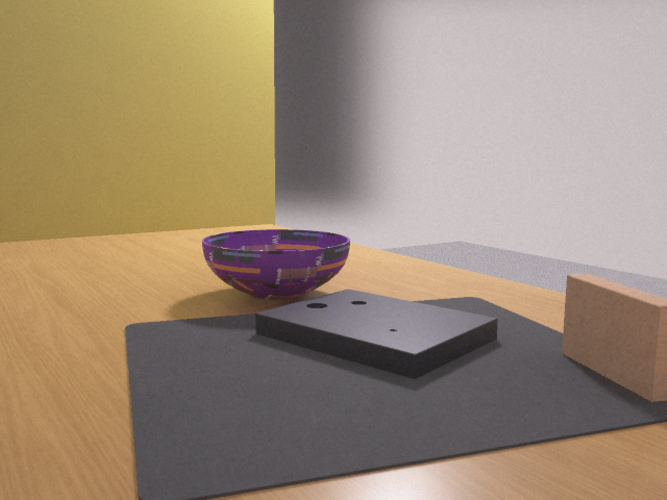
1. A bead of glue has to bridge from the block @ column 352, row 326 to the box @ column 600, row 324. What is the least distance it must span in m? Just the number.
0.06
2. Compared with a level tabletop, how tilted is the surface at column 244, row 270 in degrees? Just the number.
69
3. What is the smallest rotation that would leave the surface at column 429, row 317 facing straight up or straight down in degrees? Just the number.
0
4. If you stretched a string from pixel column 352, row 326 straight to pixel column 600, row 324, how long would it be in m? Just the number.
0.20
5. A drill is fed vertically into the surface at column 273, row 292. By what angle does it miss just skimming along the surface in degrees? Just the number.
57
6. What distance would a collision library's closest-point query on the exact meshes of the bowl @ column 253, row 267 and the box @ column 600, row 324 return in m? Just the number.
0.26
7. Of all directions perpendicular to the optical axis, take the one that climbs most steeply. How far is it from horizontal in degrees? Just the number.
80
